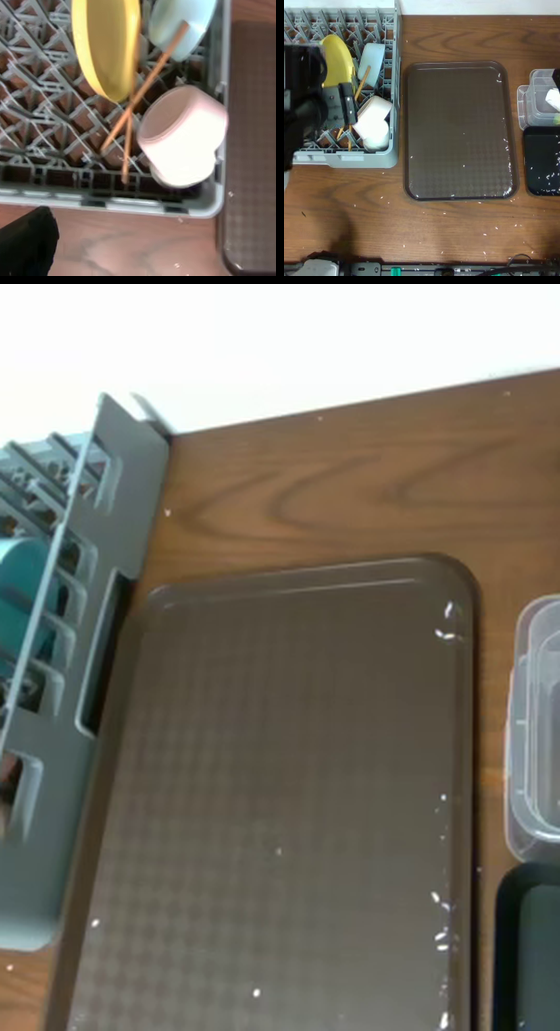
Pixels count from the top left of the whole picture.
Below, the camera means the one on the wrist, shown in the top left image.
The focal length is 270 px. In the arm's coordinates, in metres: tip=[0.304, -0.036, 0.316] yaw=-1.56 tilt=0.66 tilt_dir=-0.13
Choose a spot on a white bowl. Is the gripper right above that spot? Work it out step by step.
White bowl: at (182, 129)
Going straight down, the gripper lands at: (139, 190)
Offset right in the image ≈ 0.041 m
Offset up in the image ≈ 0.069 m
Image right, in the arm's axes = (cos(yaw), sin(yaw)) = (cos(-1.56), sin(-1.56)) = (0.011, -1.000)
Image up, in the arm's axes = (-sin(yaw), cos(yaw)) = (1.000, 0.011)
Move = offset right × image right + offset up × image up = 0.041 × (0.011, -1.000) + 0.069 × (1.000, 0.011) = (0.069, -0.040) m
Goal = tip + move = (0.304, -0.036) + (0.069, -0.040) = (0.373, -0.076) m
Length of the move = √(0.069² + (-0.040)²) = 0.080 m
Lined up (within 0.02 m)? 0.080 ≥ 0.02, so no
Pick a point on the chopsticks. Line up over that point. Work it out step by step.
Chopsticks: at (163, 59)
Going straight down, the gripper lands at: (139, 190)
Offset right in the image ≈ 0.023 m
Offset up in the image ≈ 0.163 m
Image right, in the arm's axes = (cos(yaw), sin(yaw)) = (cos(-1.56), sin(-1.56)) = (0.011, -1.000)
Image up, in the arm's axes = (-sin(yaw), cos(yaw)) = (1.000, 0.011)
Move = offset right × image right + offset up × image up = 0.023 × (0.011, -1.000) + 0.163 × (1.000, 0.011) = (0.163, -0.021) m
Goal = tip + move = (0.304, -0.036) + (0.163, -0.021) = (0.467, -0.057) m
Length of the move = √(0.163² + (-0.021)²) = 0.164 m
Lined up to begin with (within 0.02 m)? 0.164 ≥ 0.02, so no
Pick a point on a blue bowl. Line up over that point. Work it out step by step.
Blue bowl: at (182, 12)
Going straight down, the gripper lands at: (139, 190)
Offset right in the image ≈ 0.042 m
Offset up in the image ≈ 0.214 m
Image right, in the arm's axes = (cos(yaw), sin(yaw)) = (cos(-1.56), sin(-1.56)) = (0.011, -1.000)
Image up, in the arm's axes = (-sin(yaw), cos(yaw)) = (1.000, 0.011)
Move = offset right × image right + offset up × image up = 0.042 × (0.011, -1.000) + 0.214 × (1.000, 0.011) = (0.214, -0.040) m
Goal = tip + move = (0.304, -0.036) + (0.214, -0.040) = (0.518, -0.076) m
Length of the move = √(0.214² + (-0.040)²) = 0.218 m
Lined up to begin with (within 0.02 m)? 0.218 ≥ 0.02, so no
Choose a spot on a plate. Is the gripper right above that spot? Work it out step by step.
Plate: at (106, 28)
Going straight down, the gripper lands at: (139, 190)
Offset right in the image ≈ -0.050 m
Offset up in the image ≈ 0.199 m
Image right, in the arm's axes = (cos(yaw), sin(yaw)) = (cos(-1.56), sin(-1.56)) = (0.011, -1.000)
Image up, in the arm's axes = (-sin(yaw), cos(yaw)) = (1.000, 0.011)
Move = offset right × image right + offset up × image up = -0.050 × (0.011, -1.000) + 0.199 × (1.000, 0.011) = (0.198, 0.052) m
Goal = tip + move = (0.304, -0.036) + (0.198, 0.052) = (0.502, 0.016) m
Length of the move = √(0.198² + 0.052²) = 0.205 m
Lined up (within 0.02 m)? 0.205 ≥ 0.02, so no
